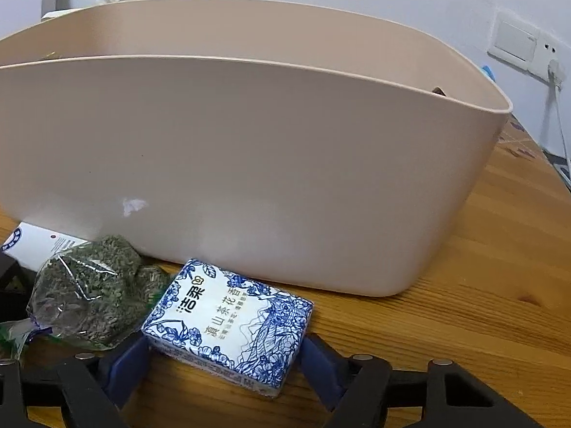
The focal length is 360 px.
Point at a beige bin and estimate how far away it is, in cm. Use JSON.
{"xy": [265, 140], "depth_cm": 11.5}
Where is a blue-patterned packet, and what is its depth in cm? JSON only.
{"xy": [232, 326], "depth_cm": 14.7}
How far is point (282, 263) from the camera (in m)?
0.159
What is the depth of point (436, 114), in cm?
9.3
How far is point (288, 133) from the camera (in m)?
0.111
